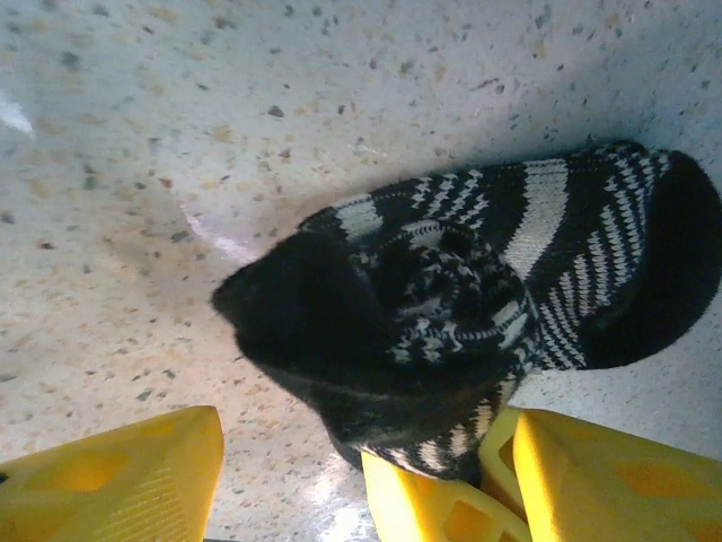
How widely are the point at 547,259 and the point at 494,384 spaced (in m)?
0.06

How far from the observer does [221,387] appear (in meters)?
0.13

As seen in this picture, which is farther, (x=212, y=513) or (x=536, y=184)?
(x=212, y=513)

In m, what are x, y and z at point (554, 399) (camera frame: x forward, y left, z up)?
(0.215, -0.095, -0.063)

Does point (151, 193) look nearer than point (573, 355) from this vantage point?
Yes

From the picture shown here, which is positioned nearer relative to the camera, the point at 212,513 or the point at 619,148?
the point at 619,148

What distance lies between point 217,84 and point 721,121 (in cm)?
14.8

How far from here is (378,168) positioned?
0.10 meters

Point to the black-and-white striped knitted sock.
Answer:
[485, 282]

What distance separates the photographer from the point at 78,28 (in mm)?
70

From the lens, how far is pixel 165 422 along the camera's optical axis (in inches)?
3.22

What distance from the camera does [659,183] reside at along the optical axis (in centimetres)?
13.3

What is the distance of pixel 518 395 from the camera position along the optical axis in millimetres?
199

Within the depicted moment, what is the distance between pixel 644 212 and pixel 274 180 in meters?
0.11

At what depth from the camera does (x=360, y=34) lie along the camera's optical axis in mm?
85

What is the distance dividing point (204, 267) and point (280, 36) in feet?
0.18

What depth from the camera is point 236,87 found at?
0.08 metres

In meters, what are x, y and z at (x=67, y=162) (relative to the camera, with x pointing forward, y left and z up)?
(0.081, 0.055, 0.020)
